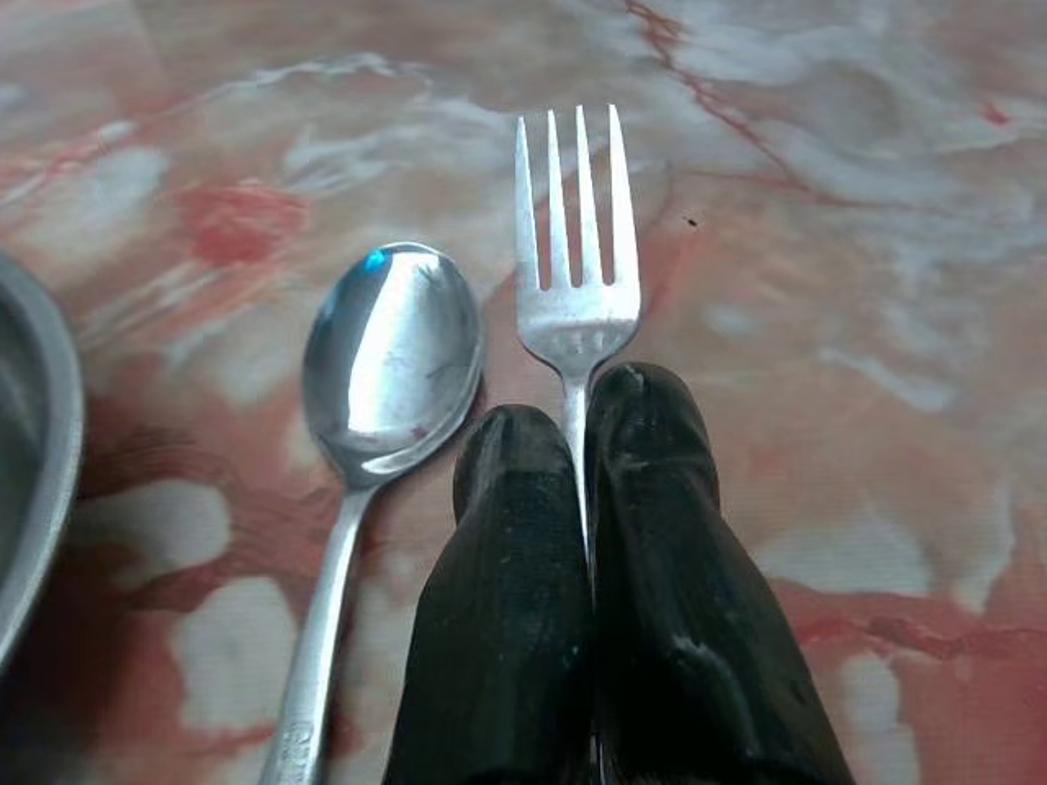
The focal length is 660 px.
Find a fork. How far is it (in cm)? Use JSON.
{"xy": [573, 326], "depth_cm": 12.3}
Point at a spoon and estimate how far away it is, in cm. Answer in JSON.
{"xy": [395, 350], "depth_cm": 13.7}
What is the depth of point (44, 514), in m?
0.095
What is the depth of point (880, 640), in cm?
11.8
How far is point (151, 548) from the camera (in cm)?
13.0
